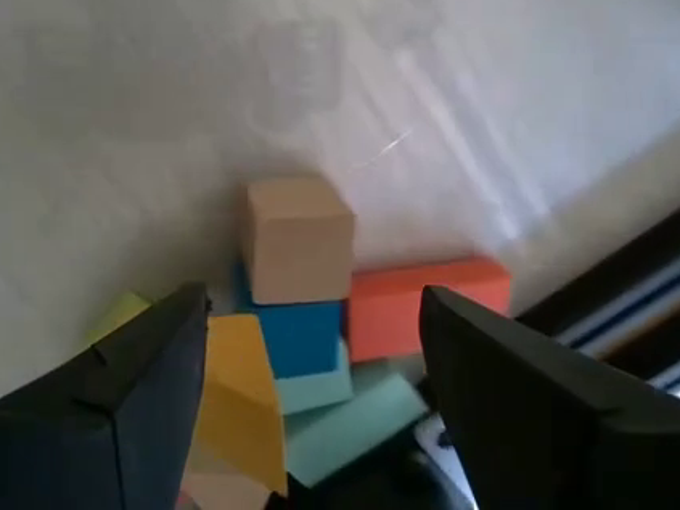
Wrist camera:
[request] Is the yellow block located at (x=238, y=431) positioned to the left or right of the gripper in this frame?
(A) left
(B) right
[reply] (A)
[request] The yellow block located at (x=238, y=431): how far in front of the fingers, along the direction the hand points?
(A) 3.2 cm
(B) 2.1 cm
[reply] (B)
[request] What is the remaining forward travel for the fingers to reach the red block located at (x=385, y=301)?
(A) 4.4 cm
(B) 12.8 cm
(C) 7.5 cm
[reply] (C)
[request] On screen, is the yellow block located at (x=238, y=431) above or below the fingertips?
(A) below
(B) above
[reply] (A)
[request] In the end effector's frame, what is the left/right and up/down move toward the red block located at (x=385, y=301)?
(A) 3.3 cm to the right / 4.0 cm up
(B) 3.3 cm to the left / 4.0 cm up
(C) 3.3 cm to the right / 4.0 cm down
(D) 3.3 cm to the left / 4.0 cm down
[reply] (C)
